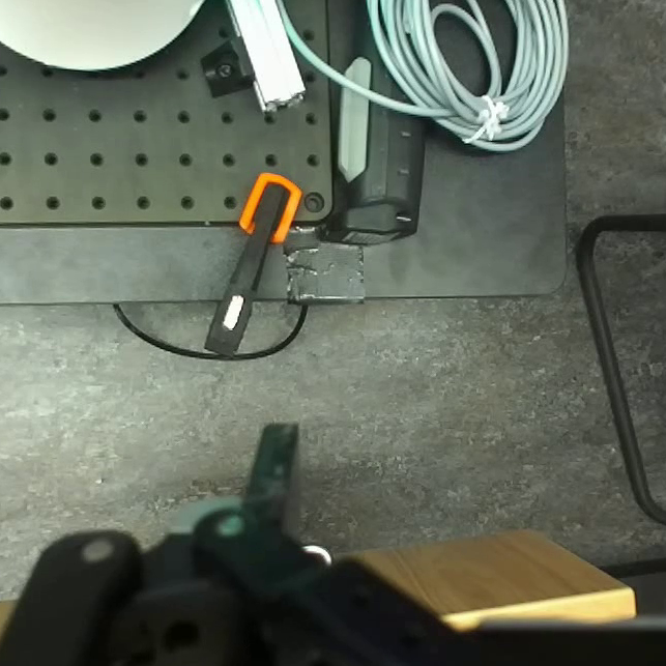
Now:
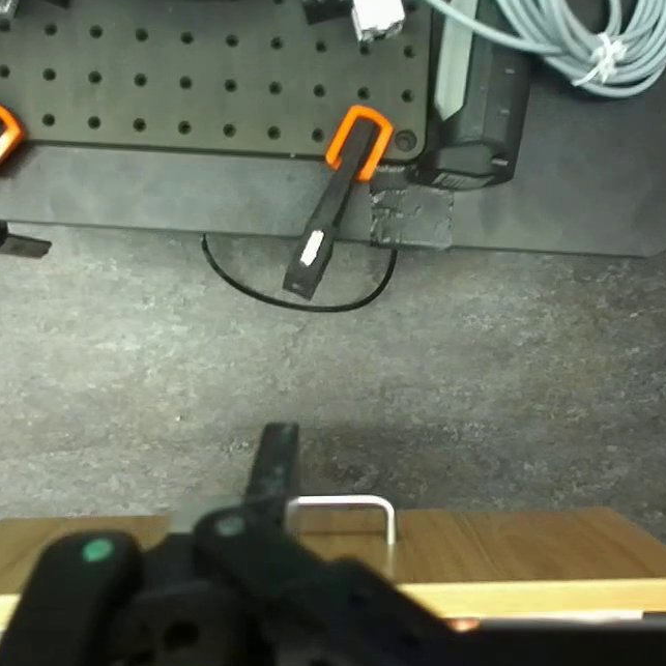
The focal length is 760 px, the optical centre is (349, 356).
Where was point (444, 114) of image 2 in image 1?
[349, 176]
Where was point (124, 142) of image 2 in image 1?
[38, 220]
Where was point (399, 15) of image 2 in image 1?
[299, 86]
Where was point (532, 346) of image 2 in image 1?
[446, 376]
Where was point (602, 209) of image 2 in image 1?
[500, 253]
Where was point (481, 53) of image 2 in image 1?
[377, 118]
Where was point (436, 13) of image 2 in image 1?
[333, 83]
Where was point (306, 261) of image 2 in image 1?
[228, 325]
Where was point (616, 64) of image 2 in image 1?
[501, 123]
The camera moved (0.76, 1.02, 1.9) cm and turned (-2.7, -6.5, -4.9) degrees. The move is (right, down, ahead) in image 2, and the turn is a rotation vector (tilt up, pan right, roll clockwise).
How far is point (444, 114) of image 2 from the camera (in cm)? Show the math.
Match in image 1: (349, 176)
Lens distortion: small
Without the rotation = (349, 176) rotated by (2.7, 6.5, 4.9) degrees = (453, 141)
Disparity in y = 141 - 114 = 27 px
Pixels from centre = 141 - 356 = -215 px
Depth = (focal length × move down - pixels from centre × move ahead) / disparity = (760 × 1.02 - (-215) × 1.9) / 27 = (775.2 - (-408.5)) / 27 = 1183.7 / 27 = 43.8 cm
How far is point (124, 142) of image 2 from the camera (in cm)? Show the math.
Match in image 1: (38, 220)
Lens distortion: small
Without the rotation = (38, 220) rotated by (2.7, 6.5, 4.9) degrees = (146, 167)
Disparity in y = 167 - 142 = 25 px
Pixels from centre = 167 - 356 = -189 px
Depth = (focal length × move down - pixels from centre × move ahead) / disparity = (760 × 1.02 - (-189) × 1.9) / 25 = (775.2 - (-359.1)) / 25 = 1134.3 / 25 = 45.4 cm
